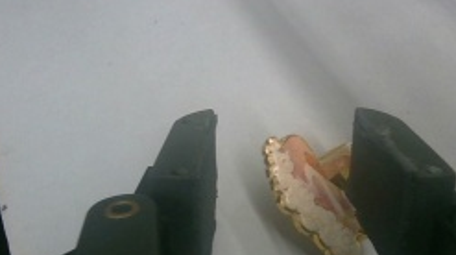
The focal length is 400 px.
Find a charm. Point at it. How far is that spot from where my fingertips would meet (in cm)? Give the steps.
Where the fingertips would meet: at (287, 176), depth ≈ 11.2 cm
Charm: at (307, 178), depth ≈ 10.5 cm
Ahead = object depth - fingertip depth = 10.5 - 11.2 = -0.7 cm
Right of the fingertips ≈ 0.5 cm
Down from the fingertips ≈ 0.0 cm
Total distance = √(ahead² + right² + down²) = √((-0.7)² + 0.5² + 0.0²) = 0.9 cm
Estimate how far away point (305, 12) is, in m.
0.147
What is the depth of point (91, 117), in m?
0.131
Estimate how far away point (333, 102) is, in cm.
12.8
